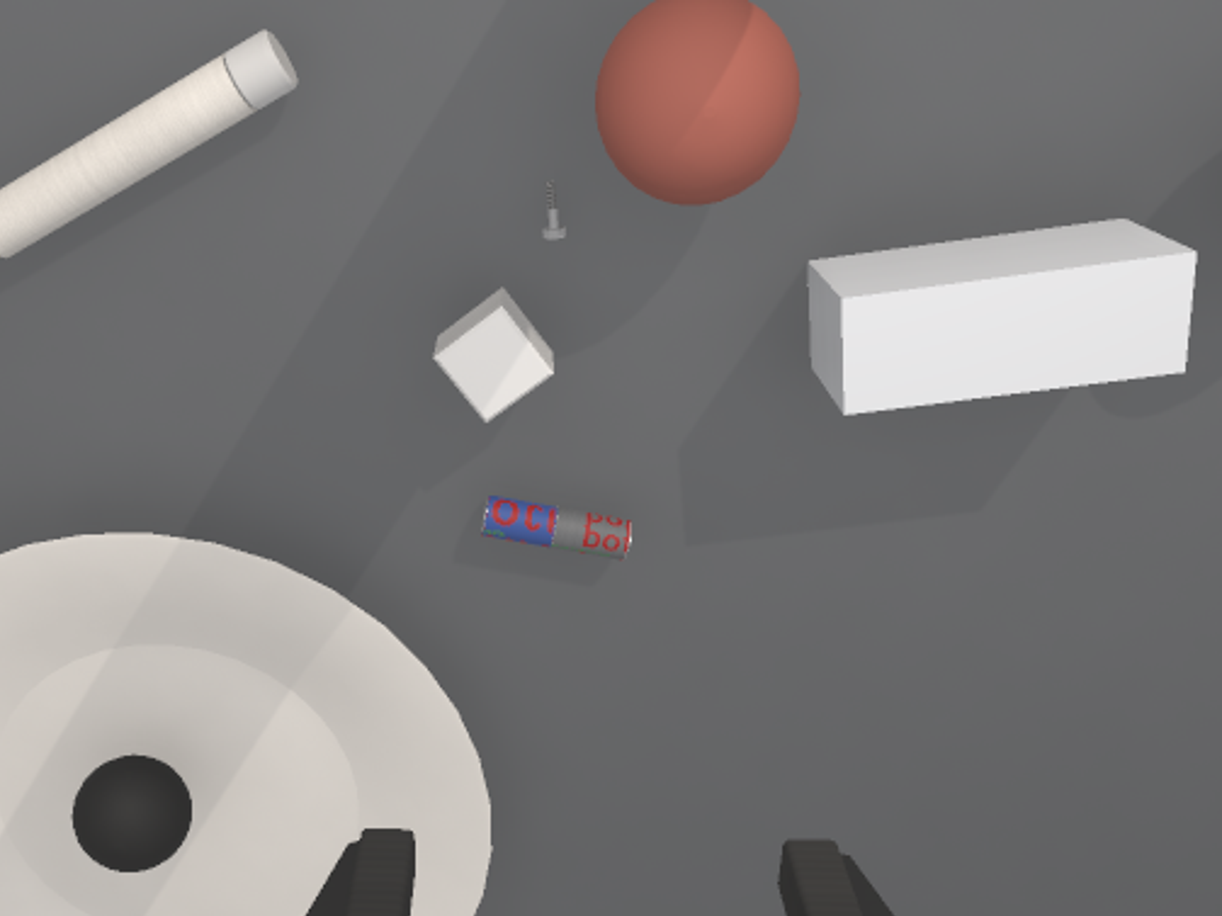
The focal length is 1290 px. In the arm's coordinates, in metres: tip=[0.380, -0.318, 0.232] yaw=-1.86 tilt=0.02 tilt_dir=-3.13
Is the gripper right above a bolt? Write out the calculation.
Bolt: pixel (552, 215)
Spot straight below the gripper: (547, 266)
Offset right in the image ~ 0.001 m
Offset up in the image ~ 0.017 m
Image right, in the arm's axes = (cos(yaw), sin(yaw)) = (cos(-1.86), sin(-1.86)) = (-0.285, -0.958)
Image up, in the arm's axes = (-sin(yaw), cos(yaw)) = (0.958, -0.285)
Move = offset right * image right + offset up * image up = 0.001 * (-0.285, -0.958) + 0.017 * (0.958, -0.285) = (0.016, -0.006) m
New position = tip + move = (0.380, -0.318) + (0.016, -0.006) = (0.396, -0.324) m
Distance to move = sqrt(0.016**2 + (-0.006)**2) = 0.017 m
Lined up (within 0.02 m)? 0.017 < 0.02, so yes
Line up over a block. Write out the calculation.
Block: pixel (494, 355)
Spot straight below the gripper: (547, 266)
Offset right in the image ~ -0.017 m
Offset up in the image ~ -0.022 m
Image right, in the arm's axes = (cos(yaw), sin(yaw)) = (cos(-1.86), sin(-1.86)) = (-0.285, -0.958)
Image up, in the arm's axes = (-sin(yaw), cos(yaw)) = (0.958, -0.285)
Move = offset right * image right + offset up * image up = -0.017 * (-0.285, -0.958) + (-0.022) * (0.958, -0.285) = (-0.016, 0.023) m
New position = tip + move = (0.380, -0.318) + (-0.016, 0.023) = (0.364, -0.295) m
Distance to move = sqrt((-0.016)**2 + 0.023**2) = 0.028 m
Lined up already (within 0.02 m)? 0.028 >= 0.02, so no
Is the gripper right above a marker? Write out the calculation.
Marker: pixel (112, 159)
Spot straight below the gripper: (547, 266)
Offset right in the image ~ -0.130 m
Offset up in the image ~ 0.033 m
Image right, in the arm's axes = (cos(yaw), sin(yaw)) = (cos(-1.86), sin(-1.86)) = (-0.285, -0.958)
Image up, in the arm's axes = (-sin(yaw), cos(yaw)) = (0.958, -0.285)
Move = offset right * image right + offset up * image up = -0.130 * (-0.285, -0.958) + 0.033 * (0.958, -0.285) = (0.069, 0.115) m
New position = tip + move = (0.380, -0.318) + (0.069, 0.115) = (0.449, -0.203) m
Distance to move = sqrt(0.069**2 + 0.115**2) = 0.134 m
Lined up (within 0.02 m)? 0.134 >= 0.02, so no
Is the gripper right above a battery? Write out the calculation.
Battery: pixel (557, 528)
Spot straight below the gripper: (547, 266)
Offset right in the image ~ 0.005 m
Offset up in the image ~ -0.085 m
Image right, in the arm's axes = (cos(yaw), sin(yaw)) = (cos(-1.86), sin(-1.86)) = (-0.285, -0.958)
Image up, in the arm's axes = (-sin(yaw), cos(yaw)) = (0.958, -0.285)
Move = offset right * image right + offset up * image up = 0.005 * (-0.285, -0.958) + (-0.085) * (0.958, -0.285) = (-0.083, 0.019) m
New position = tip + move = (0.380, -0.318) + (-0.083, 0.019) = (0.297, -0.299) m
Distance to move = sqrt((-0.083)**2 + 0.019**2) = 0.085 m
Lined up (within 0.02 m)? 0.085 >= 0.02, so no
